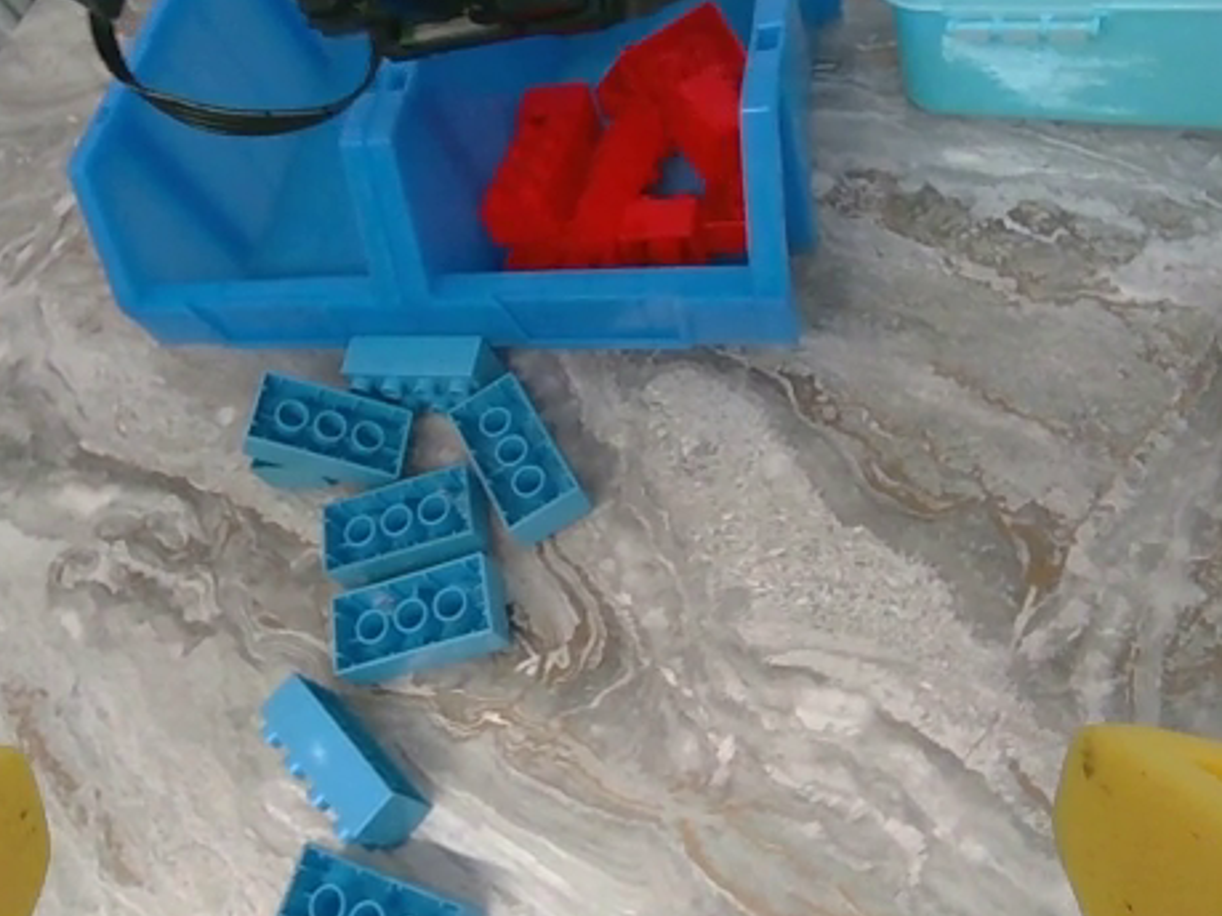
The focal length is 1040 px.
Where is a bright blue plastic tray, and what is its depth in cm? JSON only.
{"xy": [318, 238], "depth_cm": 53.6}
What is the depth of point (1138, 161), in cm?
40.2
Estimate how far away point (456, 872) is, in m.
0.355
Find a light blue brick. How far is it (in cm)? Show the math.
Location: (424, 619)
Edge pixels: (334, 641), (505, 598)
Apparent size = √((505 − 334)² + (641 − 598)²) = 176 px
Physical size ≈ 6.8 cm
Distance from the camera = focal length × physical size / apparent size = 1040 × 6.8 / 176 = 40.2 cm
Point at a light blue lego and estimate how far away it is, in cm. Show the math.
Location: (355, 778)
Edge pixels: (274, 693), (401, 840)
Apparent size = √((401 − 274)² + (840 − 693)²) = 194 px
Physical size ≈ 6.9 cm
Distance from the camera = focal length × physical size / apparent size = 1040 × 6.9 / 194 = 37.0 cm
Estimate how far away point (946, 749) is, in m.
0.323
